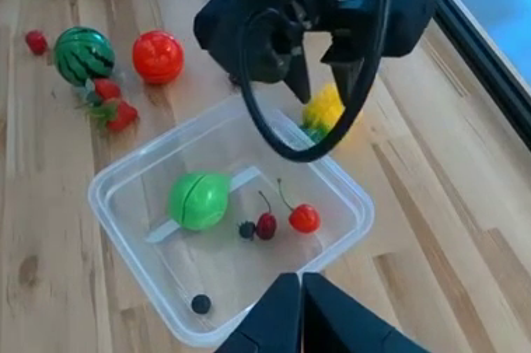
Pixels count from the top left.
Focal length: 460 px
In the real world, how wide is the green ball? My estimate is 4.9 centimeters.
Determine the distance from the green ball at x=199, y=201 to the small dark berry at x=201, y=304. Somewhere around 8.4 centimeters.
